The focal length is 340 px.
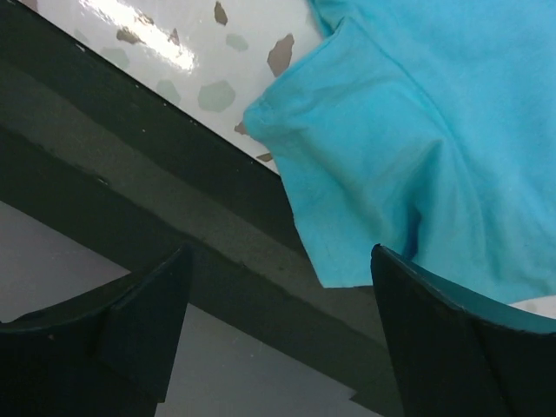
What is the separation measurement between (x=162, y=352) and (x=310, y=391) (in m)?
0.199

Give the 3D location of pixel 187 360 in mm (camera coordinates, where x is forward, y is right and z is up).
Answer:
(265, -76, -114)

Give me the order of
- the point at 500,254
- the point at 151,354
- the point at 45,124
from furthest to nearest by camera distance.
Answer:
the point at 500,254
the point at 45,124
the point at 151,354

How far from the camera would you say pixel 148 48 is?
0.566ft

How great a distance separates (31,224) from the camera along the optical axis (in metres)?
0.216

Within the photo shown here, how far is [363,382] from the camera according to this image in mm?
269

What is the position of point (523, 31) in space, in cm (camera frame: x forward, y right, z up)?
(16.5, 11.7, 8.9)

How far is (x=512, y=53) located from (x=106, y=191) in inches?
9.22

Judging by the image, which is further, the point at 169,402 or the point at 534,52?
the point at 169,402

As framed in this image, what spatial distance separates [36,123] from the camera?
0.616 ft

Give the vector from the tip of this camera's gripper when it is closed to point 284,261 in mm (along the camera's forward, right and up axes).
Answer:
(74, 1, -13)

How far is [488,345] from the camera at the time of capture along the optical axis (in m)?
0.065

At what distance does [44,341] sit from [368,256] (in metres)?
0.183

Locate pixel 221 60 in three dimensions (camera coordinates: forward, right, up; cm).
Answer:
(17.5, -3.2, 7.9)

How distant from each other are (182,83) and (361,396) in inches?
10.42

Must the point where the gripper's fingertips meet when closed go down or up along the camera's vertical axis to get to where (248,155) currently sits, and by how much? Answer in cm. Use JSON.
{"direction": "up", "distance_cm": 5.1}

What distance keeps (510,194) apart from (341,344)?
151mm

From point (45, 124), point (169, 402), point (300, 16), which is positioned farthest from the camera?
point (169, 402)

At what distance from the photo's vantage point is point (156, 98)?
18.3 centimetres

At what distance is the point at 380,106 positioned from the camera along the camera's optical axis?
0.180 m

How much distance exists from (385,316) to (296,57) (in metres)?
0.130

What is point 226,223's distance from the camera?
0.697 ft

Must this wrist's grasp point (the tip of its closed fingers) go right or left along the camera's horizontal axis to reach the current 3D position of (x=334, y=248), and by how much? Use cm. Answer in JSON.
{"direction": "right", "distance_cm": 3.1}

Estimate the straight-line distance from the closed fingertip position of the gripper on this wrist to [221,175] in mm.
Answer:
74

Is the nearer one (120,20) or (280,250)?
(120,20)

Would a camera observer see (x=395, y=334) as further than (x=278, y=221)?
No

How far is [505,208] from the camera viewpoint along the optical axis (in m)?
0.206
